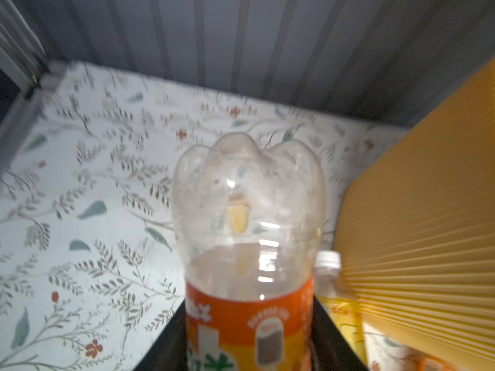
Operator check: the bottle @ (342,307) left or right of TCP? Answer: right
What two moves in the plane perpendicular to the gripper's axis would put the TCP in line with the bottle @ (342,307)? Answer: 0.089 m right / 0.094 m down
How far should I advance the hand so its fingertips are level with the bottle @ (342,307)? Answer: about 0.064 m
